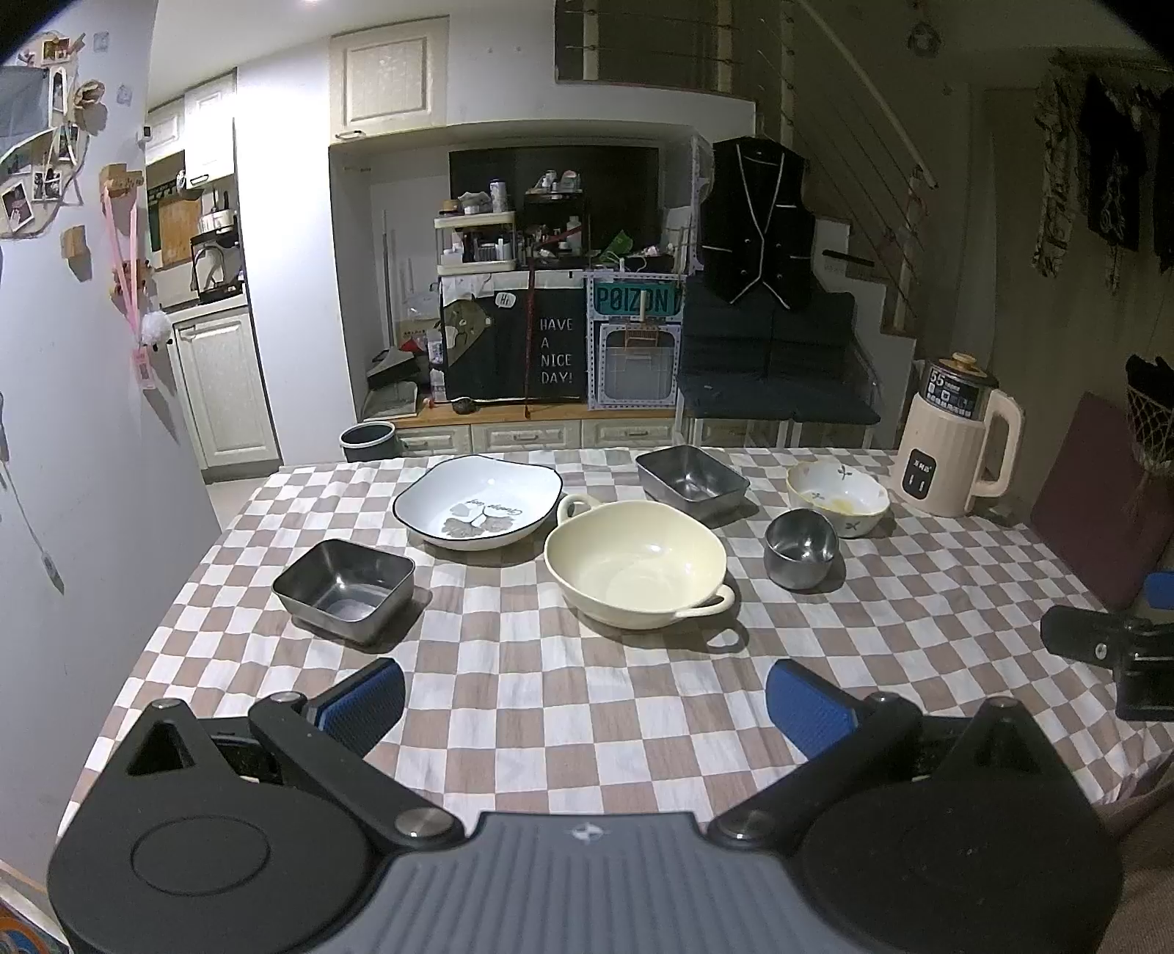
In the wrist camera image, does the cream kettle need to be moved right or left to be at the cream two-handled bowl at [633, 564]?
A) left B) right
A

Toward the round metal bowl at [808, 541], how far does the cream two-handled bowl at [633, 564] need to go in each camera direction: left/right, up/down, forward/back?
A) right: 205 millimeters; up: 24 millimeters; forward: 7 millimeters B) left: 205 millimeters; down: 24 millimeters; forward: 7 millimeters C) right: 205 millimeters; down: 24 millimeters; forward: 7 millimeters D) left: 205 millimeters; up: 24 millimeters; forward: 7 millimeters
A

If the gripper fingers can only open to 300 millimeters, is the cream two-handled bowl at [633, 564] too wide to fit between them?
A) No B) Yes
A

